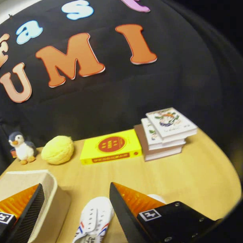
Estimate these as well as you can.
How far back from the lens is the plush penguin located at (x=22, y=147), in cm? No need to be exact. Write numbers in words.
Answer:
fifty-six centimetres
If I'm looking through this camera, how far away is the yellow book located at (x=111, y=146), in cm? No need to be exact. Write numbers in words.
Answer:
fifty-four centimetres
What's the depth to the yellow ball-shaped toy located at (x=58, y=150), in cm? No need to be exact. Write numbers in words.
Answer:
fifty-one centimetres
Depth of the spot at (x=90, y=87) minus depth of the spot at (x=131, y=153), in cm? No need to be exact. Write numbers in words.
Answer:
twenty-four centimetres
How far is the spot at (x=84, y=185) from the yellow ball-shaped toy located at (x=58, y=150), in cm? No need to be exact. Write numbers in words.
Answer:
twenty-three centimetres
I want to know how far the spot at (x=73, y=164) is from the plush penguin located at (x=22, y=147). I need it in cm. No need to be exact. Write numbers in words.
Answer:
thirty-five centimetres
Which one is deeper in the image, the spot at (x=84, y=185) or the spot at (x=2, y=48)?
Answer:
the spot at (x=2, y=48)
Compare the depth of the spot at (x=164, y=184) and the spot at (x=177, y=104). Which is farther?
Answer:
the spot at (x=177, y=104)
